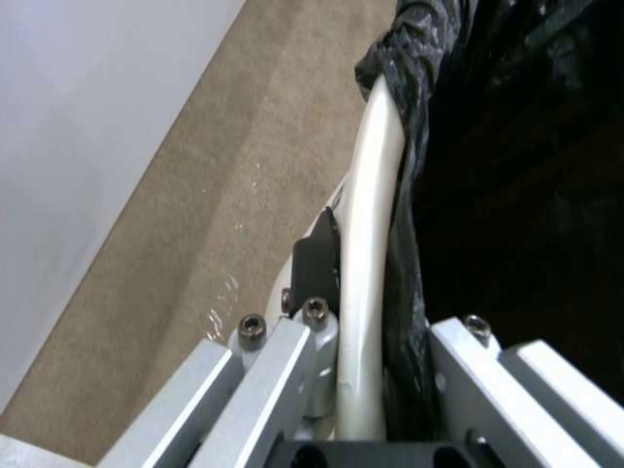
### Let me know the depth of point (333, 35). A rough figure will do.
39 in

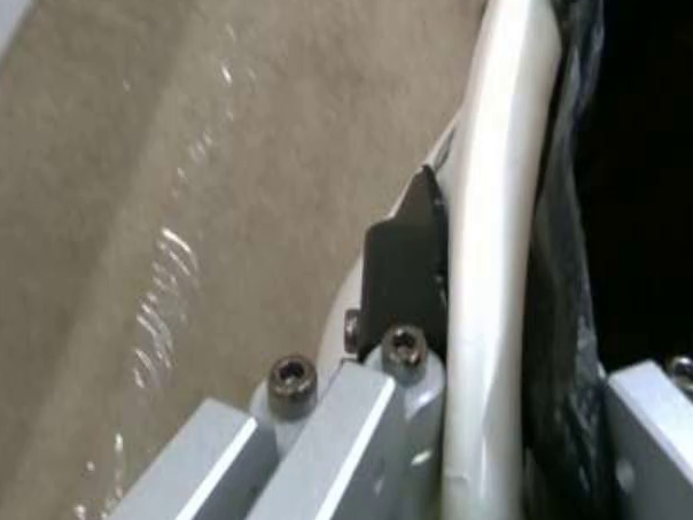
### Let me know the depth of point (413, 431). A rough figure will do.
4 in

